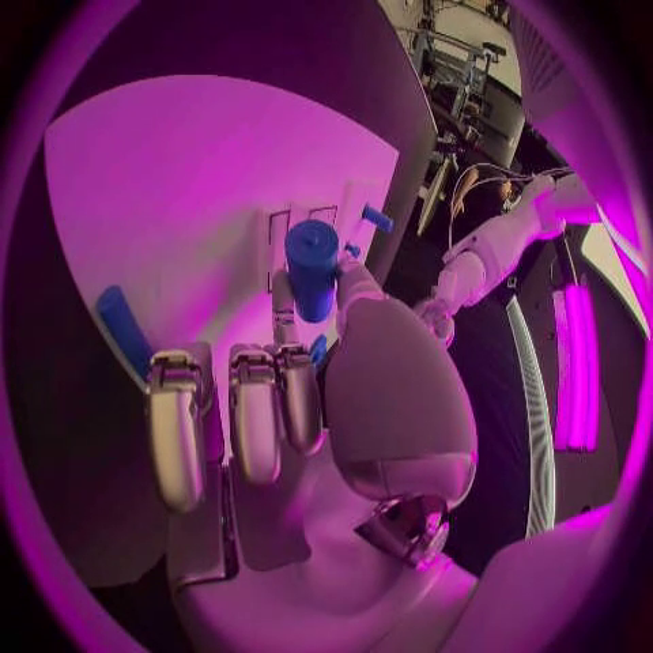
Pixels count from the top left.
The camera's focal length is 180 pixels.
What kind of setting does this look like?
A robotics lab or workshop

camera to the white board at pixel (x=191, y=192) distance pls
Approx. 0.071 meters

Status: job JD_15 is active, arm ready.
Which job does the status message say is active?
JD_15

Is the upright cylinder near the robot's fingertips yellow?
No, it is blue.

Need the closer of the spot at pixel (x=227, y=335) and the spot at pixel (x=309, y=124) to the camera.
The spot at pixel (x=309, y=124)

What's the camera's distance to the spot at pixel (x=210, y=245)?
Approx. 0.096 meters

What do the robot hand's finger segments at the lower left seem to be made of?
Shiny metal or metallic-looking plastic

